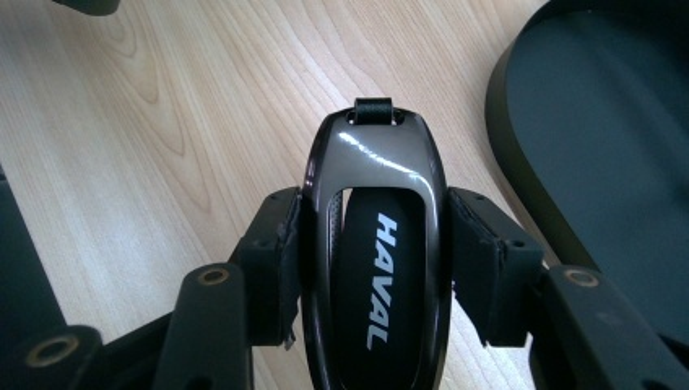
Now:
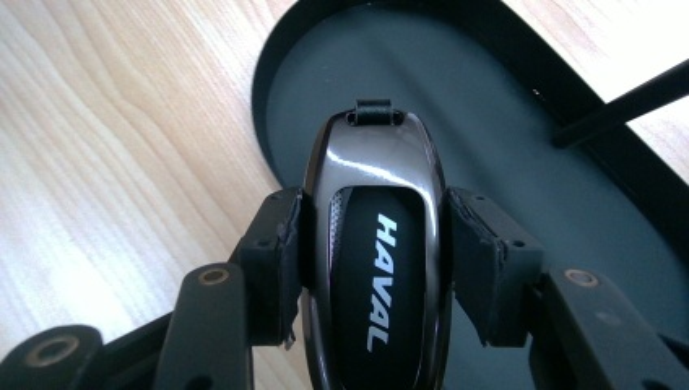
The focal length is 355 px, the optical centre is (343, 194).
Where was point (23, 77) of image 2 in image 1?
[260, 30]
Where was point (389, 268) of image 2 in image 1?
moved
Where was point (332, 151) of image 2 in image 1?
moved
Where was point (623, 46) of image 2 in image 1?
out of view
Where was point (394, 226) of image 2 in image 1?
moved
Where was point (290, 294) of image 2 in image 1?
on the gripper
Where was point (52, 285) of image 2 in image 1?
hidden
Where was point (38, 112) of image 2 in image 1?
[272, 64]
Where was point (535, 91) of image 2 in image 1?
out of view
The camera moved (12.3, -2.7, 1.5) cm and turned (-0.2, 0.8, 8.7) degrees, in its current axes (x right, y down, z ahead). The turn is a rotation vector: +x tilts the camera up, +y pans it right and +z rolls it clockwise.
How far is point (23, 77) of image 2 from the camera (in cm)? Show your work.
Same point in image 1: (260, 30)
Lens distortion: small
Without the rotation = (260, 30) rotated by (0.2, -0.8, -8.7) degrees = (231, 43)
Shift in x = 231 - 23 = 208 px
Pixels from centre = 231 - 343 = -112 px
Depth = (focal length × move right - pixels from centre × move ahead) / shift = (355 × 12.3 - (-112) × 1.5) / 208 = (4366.5 - (-168)) / 208 = 4534.5 / 208 = 21.8 cm
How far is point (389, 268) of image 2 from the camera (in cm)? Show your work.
Same point in image 1: it moved, so can't triangulate
Depth by eye ≈ 8.7 cm
